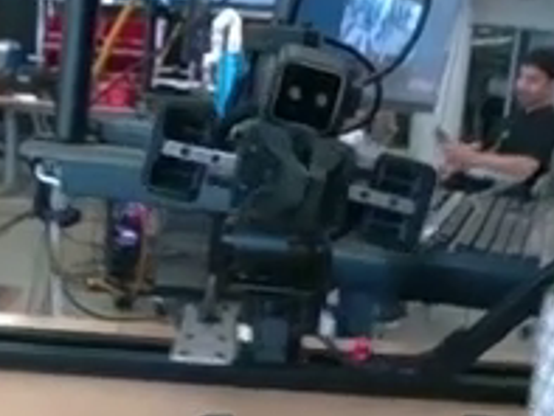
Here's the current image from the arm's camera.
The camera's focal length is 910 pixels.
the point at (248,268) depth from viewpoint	31.1 inches.
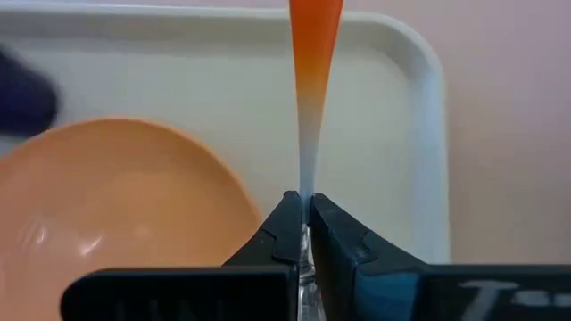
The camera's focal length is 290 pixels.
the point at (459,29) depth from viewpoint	11.5 inches.
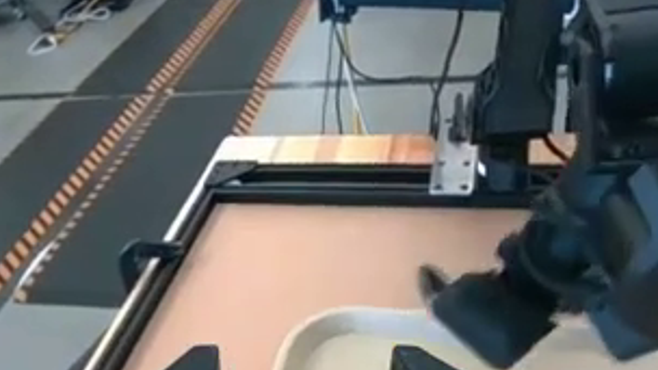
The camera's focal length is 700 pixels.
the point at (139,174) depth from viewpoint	116.7 inches.
